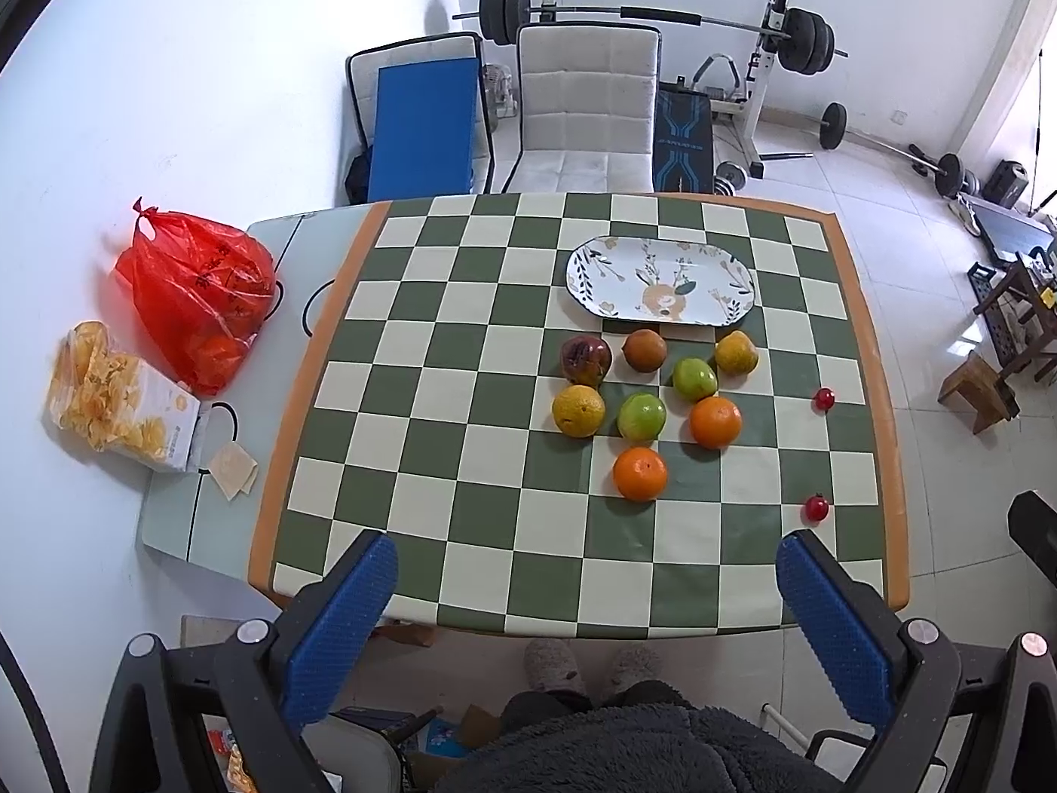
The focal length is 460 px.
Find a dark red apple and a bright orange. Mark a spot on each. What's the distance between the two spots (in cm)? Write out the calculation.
Dark red apple: at (583, 356), depth ≈ 55.3 cm
Bright orange: at (638, 472), depth ≈ 50.4 cm
Gap across the image ≈ 14.4 cm
Depth gap = 55.3 − 50.4 = 4.9 cm
Distance = √(gap across the image² + depth gap²) = √(14.4² + 4.9²) = 15.2 cm
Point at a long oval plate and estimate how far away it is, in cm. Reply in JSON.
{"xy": [625, 278], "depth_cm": 67.1}
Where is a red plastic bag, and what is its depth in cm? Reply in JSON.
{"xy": [202, 281], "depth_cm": 50.0}
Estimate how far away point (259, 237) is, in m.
0.748
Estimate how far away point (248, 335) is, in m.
0.611
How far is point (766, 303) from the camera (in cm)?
66.6
